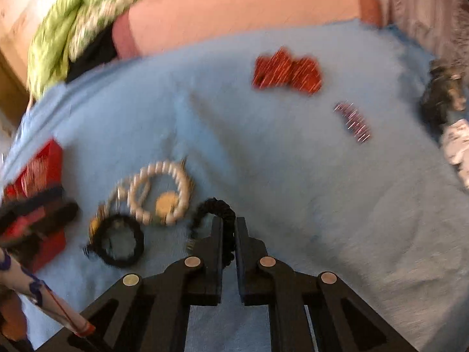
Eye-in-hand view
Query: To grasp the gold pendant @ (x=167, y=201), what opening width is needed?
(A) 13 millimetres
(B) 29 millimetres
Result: B
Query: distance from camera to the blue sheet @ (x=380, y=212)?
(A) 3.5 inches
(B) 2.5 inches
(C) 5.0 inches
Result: C
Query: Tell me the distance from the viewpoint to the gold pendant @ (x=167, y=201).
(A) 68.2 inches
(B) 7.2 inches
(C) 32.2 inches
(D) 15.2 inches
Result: B
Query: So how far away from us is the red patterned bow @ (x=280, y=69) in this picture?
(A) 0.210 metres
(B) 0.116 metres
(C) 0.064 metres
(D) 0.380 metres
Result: A
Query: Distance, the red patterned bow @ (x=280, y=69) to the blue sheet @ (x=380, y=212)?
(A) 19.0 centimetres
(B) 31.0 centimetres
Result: A
